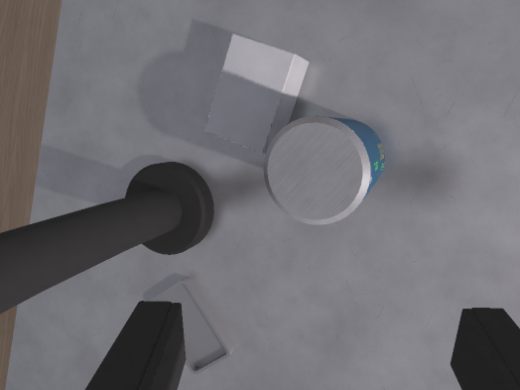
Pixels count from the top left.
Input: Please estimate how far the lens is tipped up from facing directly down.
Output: about 23 deg
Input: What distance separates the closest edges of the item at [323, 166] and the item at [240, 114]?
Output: about 1.0 inches
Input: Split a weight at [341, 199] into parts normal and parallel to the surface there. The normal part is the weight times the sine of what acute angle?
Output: about 90 deg
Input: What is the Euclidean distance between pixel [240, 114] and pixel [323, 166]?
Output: about 4.7 inches
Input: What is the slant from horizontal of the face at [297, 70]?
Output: about 90 deg
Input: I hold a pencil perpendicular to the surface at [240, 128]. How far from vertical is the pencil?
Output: about 0 deg
